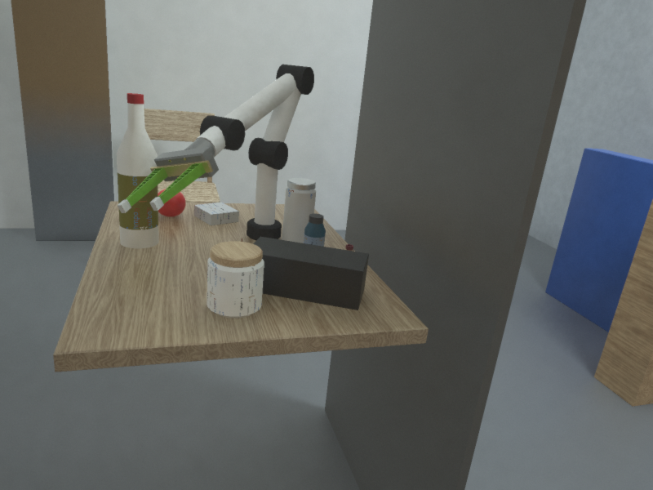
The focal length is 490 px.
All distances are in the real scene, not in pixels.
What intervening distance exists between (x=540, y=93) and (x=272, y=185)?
57.8cm

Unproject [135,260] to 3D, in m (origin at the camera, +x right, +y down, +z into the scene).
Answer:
(-0.368, 0.029, 0.954)

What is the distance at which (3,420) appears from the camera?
5.152 ft

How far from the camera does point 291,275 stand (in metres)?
0.85

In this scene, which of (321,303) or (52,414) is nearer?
(321,303)

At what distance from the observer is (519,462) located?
162.0cm

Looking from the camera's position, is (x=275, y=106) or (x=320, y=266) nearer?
(x=320, y=266)

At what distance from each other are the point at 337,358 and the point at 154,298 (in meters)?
0.92

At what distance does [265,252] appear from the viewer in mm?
856

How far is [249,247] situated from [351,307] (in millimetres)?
203

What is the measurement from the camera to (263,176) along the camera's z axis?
3.570 feet

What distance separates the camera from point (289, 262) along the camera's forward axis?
0.84m

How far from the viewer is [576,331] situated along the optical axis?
256.3cm

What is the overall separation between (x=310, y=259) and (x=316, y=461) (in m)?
0.95

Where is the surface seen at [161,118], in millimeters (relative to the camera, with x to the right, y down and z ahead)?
(-897, -689, 2682)

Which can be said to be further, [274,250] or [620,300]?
[620,300]

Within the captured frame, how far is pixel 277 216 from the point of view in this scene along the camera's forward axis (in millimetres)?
1323
